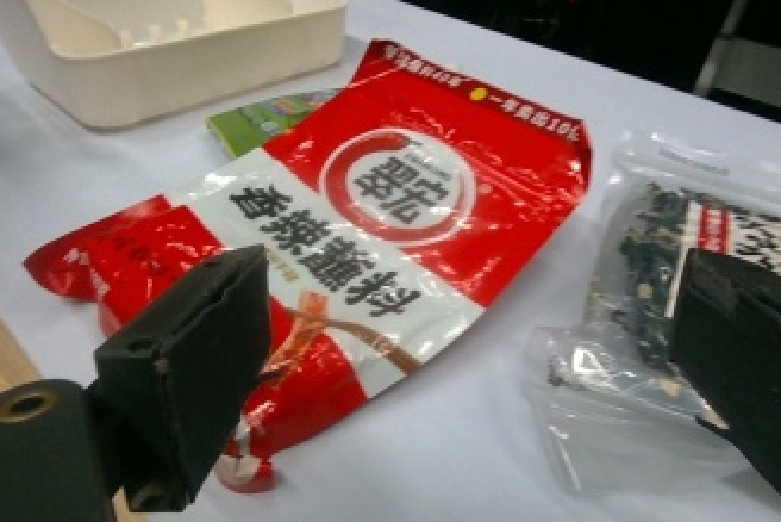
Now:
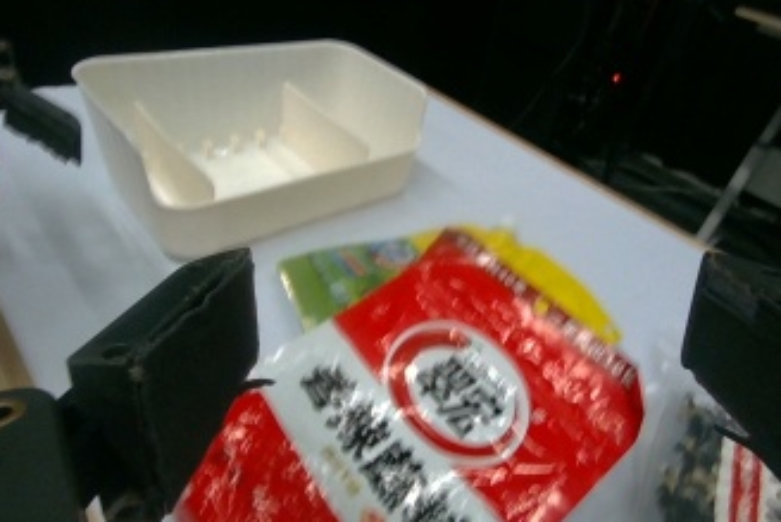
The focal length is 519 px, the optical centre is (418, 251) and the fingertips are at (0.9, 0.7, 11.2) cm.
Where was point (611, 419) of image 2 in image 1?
[560, 174]
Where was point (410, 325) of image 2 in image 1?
[346, 139]
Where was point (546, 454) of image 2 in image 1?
[495, 220]
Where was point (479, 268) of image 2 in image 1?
[412, 73]
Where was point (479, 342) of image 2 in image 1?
[420, 139]
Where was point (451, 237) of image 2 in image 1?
[379, 48]
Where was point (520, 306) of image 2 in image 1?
[458, 98]
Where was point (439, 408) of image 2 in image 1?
[382, 203]
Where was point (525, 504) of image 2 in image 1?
[476, 269]
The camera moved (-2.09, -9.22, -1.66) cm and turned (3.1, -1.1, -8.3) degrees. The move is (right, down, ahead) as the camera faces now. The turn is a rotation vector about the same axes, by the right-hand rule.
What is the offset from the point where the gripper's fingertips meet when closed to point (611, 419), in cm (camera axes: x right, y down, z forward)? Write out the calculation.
In image 1: (560, 174)
Lens distortion: small
Corrected for the turn = (560, 174) rotated by (-3.1, 1.1, 8.3) degrees = (578, 224)
Disparity in y = 224 - 419 = -195 px
Pixels from centre = 224 - 251 = -27 px
Depth = (focal length * move down - pixels from centre * move ahead) / disparity = (519 * (-9.22) - (-27) * (-1.66)) / (-195) = (-4785.18 - 44.82) / (-195) = -4830 / (-195) = 24.8 cm
Right of the camera = (x - centre x) * depth / focal length = (611 - 418) * 24.8 / 519 = 9.2 cm
Down from the camera = (y - centre y) * depth / focal length = (419 - 251) * 24.8 / 519 = 8.0 cm
From the fingertips = (right, down, depth) - fingertips = (9.2, 8.0, 24.8) - (0.9, 0.7, 11.2) = (8.3, 7.3, 13.6) cm
Would the fingertips close on that exact spot? no
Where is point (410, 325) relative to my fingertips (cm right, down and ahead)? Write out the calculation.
In image 1: (346, 139)
Lens distortion: small
Corrected for the turn = (346, 139) rotated by (-3.1, 1.1, 8.3) degrees = (371, 160)
Disparity in y = 160 - 325 = -165 px
Pixels from centre = 160 - 251 = -91 px
Depth = (focal length * move down - pixels from centre * move ahead) / disparity = (519 * (-9.22) - (-91) * (-1.66)) / (-165) = (-4785.18 - 151.06) / (-165) = -4936.24 / (-165) = 29.9 cm
Right of the camera = (x - centre x) * depth / focal length = (410 - 418) * 29.9 / 519 = -0.5 cm
Down from the camera = (y - centre y) * depth / focal length = (325 - 251) * 29.9 / 519 = 4.3 cm
From the fingertips = (right, down, depth) - fingertips = (-0.5, 4.3, 29.9) - (0.9, 0.7, 11.2) = (-1.4, 3.6, 18.7) cm
Would the fingertips close on that exact spot? no
